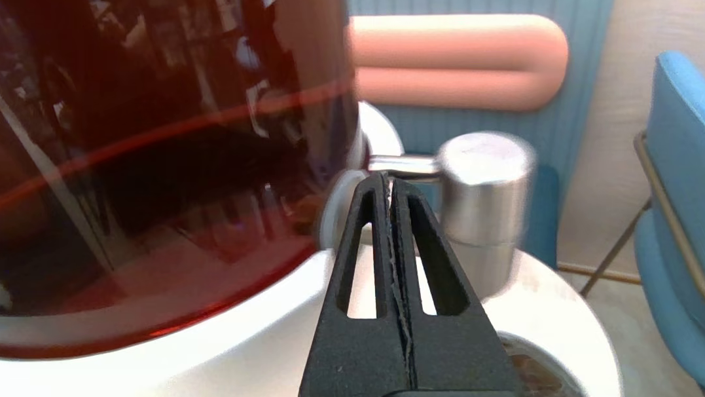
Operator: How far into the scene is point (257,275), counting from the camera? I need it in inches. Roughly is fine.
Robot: Approx. 5 inches.
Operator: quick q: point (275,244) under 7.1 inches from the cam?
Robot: Yes.
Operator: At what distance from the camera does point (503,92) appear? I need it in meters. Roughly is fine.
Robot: Approx. 1.03 meters.
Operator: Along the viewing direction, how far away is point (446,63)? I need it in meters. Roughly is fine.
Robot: Approx. 1.04 meters.
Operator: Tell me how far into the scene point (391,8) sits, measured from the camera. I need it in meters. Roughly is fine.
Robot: Approx. 1.04 meters.
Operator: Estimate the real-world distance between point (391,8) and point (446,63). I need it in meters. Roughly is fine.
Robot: Approx. 0.19 meters.
